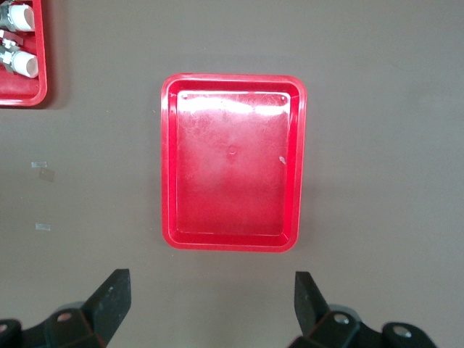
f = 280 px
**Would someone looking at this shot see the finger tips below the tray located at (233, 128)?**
Yes.

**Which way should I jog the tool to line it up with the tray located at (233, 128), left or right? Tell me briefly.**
Easy: right.

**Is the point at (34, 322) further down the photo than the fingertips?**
Yes.

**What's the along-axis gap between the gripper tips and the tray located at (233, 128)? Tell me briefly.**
About 0.396 m, forward only.

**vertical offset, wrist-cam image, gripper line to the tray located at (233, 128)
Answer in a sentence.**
Go 0.105 m up.

